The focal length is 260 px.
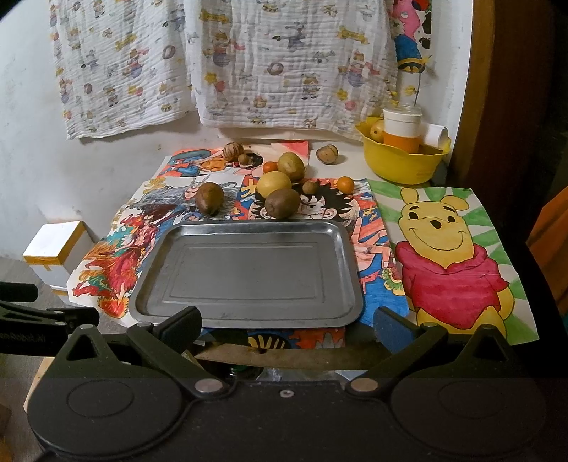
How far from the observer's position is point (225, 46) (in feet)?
1.521

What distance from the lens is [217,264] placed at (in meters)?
0.394

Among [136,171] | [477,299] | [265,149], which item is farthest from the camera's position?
[136,171]

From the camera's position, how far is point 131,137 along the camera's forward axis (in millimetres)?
667

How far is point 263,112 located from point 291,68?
0.433 feet

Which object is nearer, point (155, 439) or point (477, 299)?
point (155, 439)

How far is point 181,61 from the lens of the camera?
500mm

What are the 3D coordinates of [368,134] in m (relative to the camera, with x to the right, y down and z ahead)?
(0.189, -0.260, 0.568)

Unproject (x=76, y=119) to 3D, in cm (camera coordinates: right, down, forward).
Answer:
(-69.2, -41.0, 58.9)

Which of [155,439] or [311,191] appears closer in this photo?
[155,439]

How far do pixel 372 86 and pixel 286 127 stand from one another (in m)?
0.236

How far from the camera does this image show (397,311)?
285 millimetres

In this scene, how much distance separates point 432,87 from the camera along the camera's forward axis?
510 millimetres

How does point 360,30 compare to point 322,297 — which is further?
point 360,30

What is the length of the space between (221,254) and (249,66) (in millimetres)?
439

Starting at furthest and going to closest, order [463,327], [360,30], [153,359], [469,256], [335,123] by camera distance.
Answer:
[335,123] > [360,30] > [469,256] > [463,327] > [153,359]

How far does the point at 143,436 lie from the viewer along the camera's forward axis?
1.38 inches

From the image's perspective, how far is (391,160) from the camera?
1.581 feet

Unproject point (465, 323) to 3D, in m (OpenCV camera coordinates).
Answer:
(0.247, 0.108, 0.297)

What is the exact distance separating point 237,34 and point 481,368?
670 mm

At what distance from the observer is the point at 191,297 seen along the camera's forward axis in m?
0.347

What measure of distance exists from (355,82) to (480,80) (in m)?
0.296

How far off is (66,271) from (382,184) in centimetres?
120.3
